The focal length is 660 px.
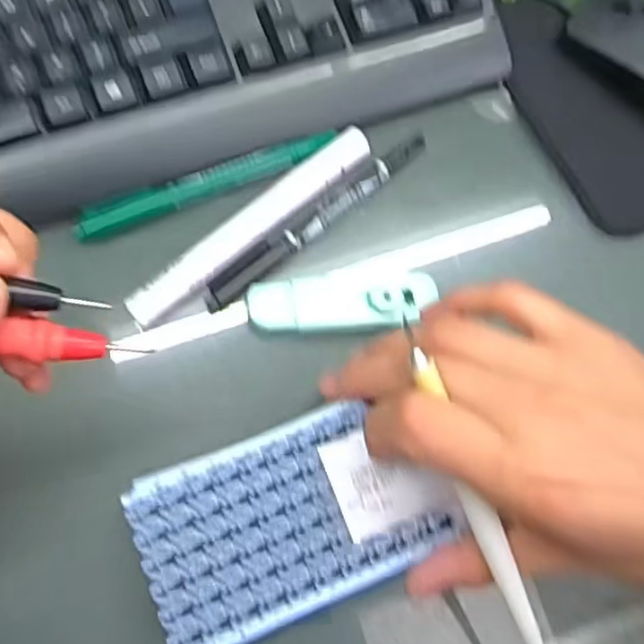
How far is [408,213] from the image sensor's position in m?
0.34

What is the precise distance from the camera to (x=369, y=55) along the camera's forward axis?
0.33 metres

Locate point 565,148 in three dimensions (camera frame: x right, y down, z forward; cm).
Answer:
(12.8, -9.5, 36.1)

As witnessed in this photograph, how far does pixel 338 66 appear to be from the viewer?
326 millimetres

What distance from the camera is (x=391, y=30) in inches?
12.93

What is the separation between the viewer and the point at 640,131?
371mm

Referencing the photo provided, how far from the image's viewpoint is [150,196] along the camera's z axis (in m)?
0.31

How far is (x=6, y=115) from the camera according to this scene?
28.0 cm

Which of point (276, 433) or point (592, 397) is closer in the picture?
point (592, 397)

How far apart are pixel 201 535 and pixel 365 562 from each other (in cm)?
6.5

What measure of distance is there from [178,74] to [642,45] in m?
0.24

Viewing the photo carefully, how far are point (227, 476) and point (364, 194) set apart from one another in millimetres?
149

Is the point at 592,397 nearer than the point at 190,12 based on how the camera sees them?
Yes

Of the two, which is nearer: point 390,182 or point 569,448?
point 569,448

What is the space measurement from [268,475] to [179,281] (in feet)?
0.31

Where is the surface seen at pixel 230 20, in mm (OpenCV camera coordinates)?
(-46, -152, 308)

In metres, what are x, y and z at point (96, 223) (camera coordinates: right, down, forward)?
(-0.108, -0.048, 0.299)

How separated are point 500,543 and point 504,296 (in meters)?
0.09

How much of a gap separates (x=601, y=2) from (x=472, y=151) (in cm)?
11.2

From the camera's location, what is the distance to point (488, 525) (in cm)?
25.6

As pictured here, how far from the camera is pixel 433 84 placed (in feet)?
1.12

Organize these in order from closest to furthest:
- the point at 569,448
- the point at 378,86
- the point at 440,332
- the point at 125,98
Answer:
1. the point at 569,448
2. the point at 440,332
3. the point at 125,98
4. the point at 378,86

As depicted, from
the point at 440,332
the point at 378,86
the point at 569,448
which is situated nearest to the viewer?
the point at 569,448
